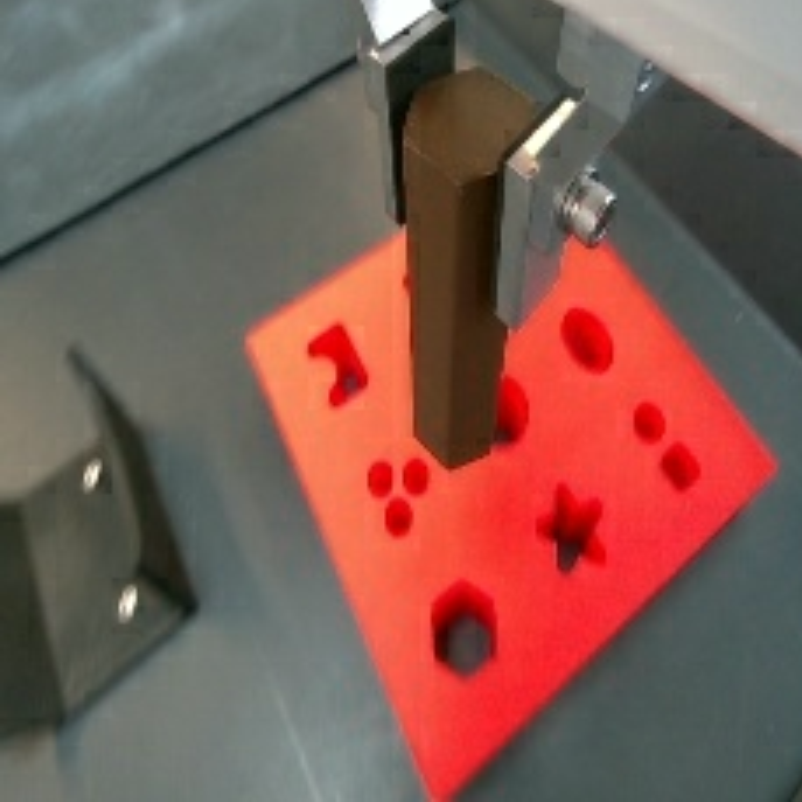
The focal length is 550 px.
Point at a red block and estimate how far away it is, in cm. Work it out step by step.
Location: (478, 593)
Edge pixels: (341, 571), (663, 324)
Size in the image = sqrt((663 - 341)^2 + (571 - 324)^2) = 406 px
Real size ≈ 22.3 cm
Distance = focal length * real size / size in the image = 550 * 22.3 / 406 = 30.2 cm
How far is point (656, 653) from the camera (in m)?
0.311
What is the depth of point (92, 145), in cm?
45.2
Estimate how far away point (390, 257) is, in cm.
37.1
